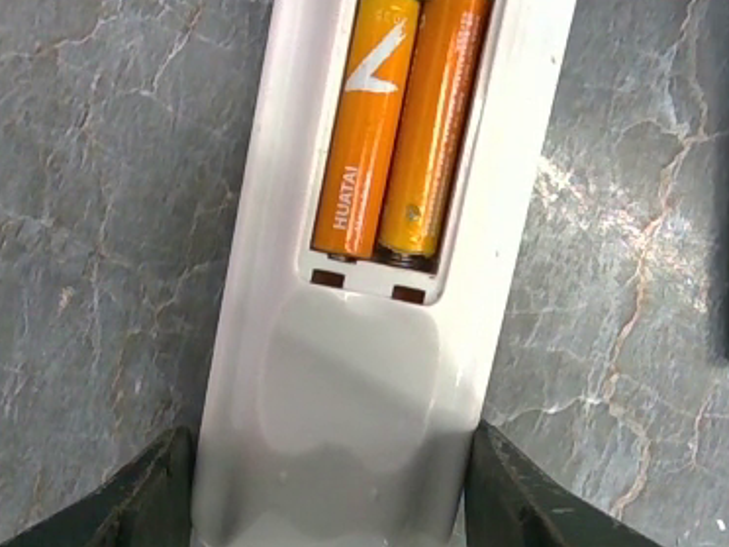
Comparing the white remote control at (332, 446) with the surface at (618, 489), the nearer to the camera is the white remote control at (332, 446).
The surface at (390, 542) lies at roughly 132 millimetres from the camera.
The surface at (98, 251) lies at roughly 146 millimetres from the camera.
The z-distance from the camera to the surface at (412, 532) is 132 millimetres.
